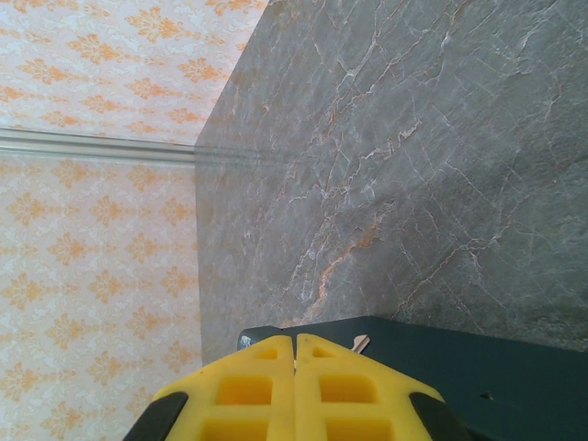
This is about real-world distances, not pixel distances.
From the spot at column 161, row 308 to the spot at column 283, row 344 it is 67.1 cm.
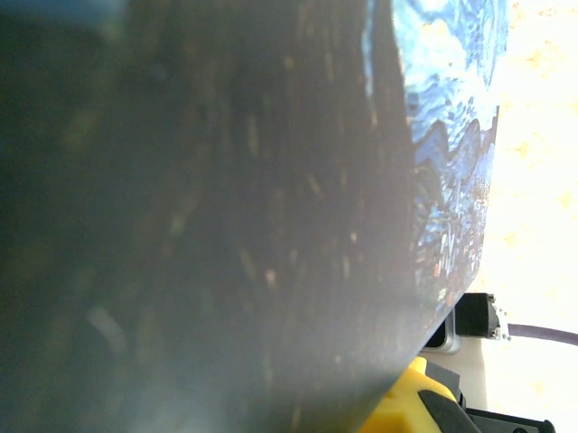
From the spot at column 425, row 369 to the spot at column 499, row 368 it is 53.0 cm.
